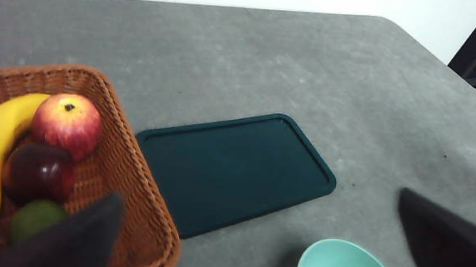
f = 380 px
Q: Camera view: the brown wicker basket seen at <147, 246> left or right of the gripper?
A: left
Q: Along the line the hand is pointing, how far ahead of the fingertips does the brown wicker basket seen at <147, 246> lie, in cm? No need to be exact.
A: 19
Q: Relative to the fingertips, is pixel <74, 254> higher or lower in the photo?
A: lower
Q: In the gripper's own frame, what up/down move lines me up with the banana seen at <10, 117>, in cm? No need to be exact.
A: 8 down
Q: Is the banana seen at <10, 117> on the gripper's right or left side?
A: left
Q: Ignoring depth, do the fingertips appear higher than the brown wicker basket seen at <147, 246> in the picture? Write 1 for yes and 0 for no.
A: 1
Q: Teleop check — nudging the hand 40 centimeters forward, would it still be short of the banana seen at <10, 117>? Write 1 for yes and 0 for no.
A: 0
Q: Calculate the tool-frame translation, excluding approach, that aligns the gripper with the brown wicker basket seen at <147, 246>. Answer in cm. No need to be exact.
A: 11 left and 18 down
